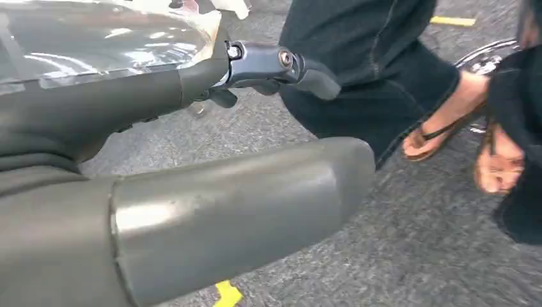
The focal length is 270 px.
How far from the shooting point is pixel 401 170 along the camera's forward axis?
60.0 cm

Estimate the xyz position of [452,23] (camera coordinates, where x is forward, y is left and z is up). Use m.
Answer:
(0.718, -0.470, 0.348)

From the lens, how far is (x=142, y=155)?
1.071m

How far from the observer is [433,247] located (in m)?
0.502

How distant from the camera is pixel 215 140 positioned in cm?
93.0

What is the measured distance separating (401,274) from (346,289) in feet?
0.353

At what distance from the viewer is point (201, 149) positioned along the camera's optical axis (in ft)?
3.074

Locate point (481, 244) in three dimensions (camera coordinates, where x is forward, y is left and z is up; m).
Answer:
(0.471, -0.359, -0.156)

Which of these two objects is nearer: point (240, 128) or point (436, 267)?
point (436, 267)

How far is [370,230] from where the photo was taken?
0.573m

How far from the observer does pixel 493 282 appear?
44.2 cm

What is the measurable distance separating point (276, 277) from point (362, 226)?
0.221 metres

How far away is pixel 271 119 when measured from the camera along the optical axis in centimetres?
86.4

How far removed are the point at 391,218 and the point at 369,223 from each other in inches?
1.83

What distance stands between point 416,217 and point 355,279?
17.3 cm

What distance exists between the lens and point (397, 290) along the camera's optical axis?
19.47 inches

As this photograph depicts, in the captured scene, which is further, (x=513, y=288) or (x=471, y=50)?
(x=471, y=50)

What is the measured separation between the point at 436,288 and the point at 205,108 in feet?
2.946

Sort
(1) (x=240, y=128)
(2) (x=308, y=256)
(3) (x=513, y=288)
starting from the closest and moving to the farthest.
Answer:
(3) (x=513, y=288)
(2) (x=308, y=256)
(1) (x=240, y=128)

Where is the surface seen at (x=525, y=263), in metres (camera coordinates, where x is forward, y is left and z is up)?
(0.435, -0.401, -0.174)

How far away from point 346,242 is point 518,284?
0.915 ft

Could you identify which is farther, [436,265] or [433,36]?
[433,36]

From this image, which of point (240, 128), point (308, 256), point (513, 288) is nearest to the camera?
point (513, 288)
